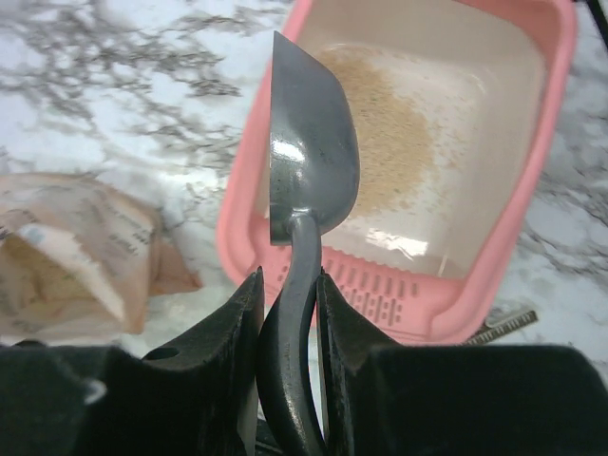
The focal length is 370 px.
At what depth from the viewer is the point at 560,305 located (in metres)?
0.43

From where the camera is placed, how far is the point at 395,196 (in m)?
0.45

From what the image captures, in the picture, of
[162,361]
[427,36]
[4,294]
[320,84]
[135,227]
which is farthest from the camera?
[427,36]

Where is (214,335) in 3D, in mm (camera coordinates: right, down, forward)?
(-21, 24, 84)

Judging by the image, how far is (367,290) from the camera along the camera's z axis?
357 millimetres

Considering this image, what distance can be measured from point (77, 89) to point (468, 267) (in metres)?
0.55

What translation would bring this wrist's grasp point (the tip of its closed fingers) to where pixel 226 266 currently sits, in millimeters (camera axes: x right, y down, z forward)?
(-74, 17, 225)

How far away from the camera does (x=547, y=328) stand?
42.7cm

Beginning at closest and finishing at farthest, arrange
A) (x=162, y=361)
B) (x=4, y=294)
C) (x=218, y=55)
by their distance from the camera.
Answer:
(x=162, y=361)
(x=4, y=294)
(x=218, y=55)

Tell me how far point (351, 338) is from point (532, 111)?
388 mm

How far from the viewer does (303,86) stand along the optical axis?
0.16 meters

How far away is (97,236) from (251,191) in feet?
0.50

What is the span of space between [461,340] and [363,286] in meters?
0.10

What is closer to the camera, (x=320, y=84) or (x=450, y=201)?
(x=320, y=84)

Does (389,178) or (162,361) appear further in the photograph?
(389,178)

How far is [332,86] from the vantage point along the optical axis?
167mm

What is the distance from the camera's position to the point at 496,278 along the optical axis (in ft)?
1.12

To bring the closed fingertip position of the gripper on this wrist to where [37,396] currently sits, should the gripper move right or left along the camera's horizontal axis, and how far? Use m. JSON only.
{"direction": "left", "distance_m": 0.017}

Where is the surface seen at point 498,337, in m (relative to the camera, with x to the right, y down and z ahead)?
(0.221, 0.124, 0.426)

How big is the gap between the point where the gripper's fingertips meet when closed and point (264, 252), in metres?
0.21

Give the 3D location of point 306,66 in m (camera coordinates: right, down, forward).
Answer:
(0.000, -0.072, 0.164)

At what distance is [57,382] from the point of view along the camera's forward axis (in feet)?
0.10

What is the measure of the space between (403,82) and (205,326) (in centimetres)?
44.5

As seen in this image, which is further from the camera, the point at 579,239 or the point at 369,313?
the point at 579,239

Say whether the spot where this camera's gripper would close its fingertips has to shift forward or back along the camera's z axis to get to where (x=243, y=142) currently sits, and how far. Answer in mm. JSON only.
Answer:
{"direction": "forward", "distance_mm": 221}

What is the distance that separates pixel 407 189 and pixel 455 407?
0.44m

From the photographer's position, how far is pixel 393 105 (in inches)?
17.98
